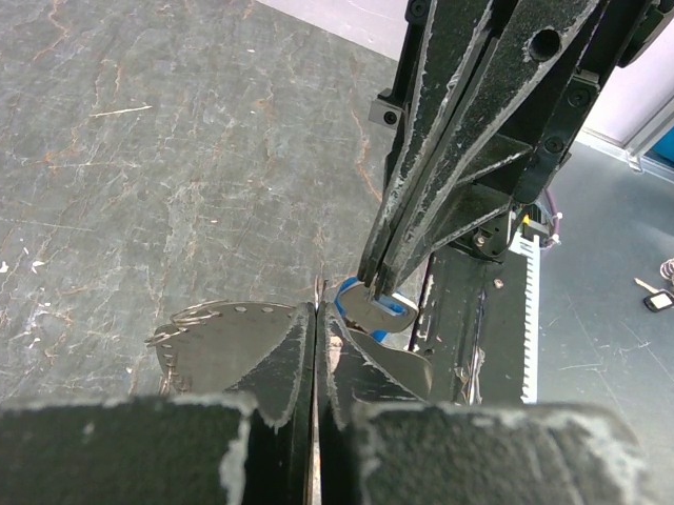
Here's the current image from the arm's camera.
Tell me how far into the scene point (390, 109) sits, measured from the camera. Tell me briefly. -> Roughly 194 mm from the viewpoint.
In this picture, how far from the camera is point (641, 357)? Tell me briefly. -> Roughly 508 mm.
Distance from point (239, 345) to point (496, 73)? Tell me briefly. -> Looks like 119 mm.
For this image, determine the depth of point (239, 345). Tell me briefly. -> About 161 mm.
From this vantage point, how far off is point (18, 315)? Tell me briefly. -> I'd say 349 mm.
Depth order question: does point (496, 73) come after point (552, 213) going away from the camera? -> No.
